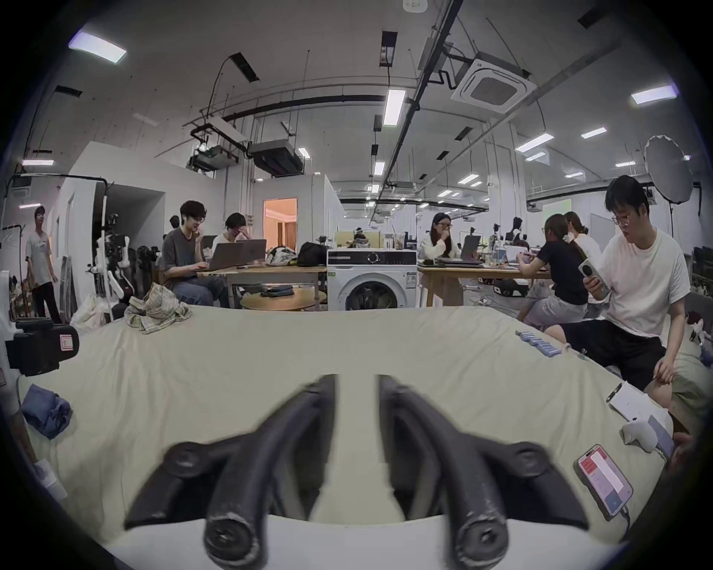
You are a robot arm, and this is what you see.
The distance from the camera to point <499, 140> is 4.512 m.
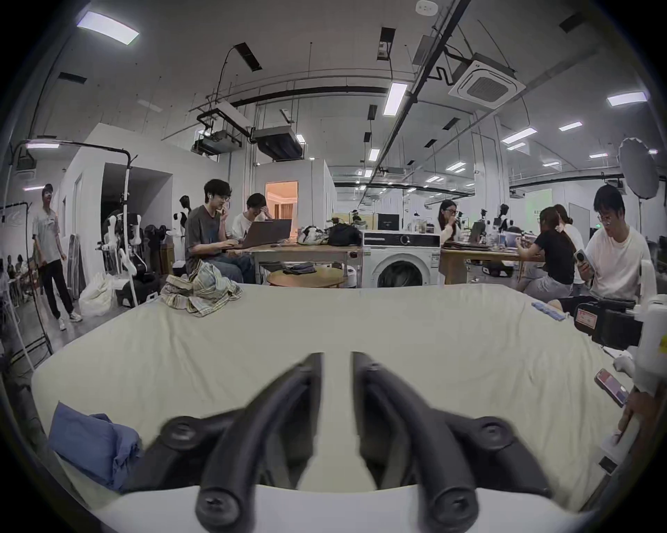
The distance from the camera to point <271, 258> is 1.498 m.
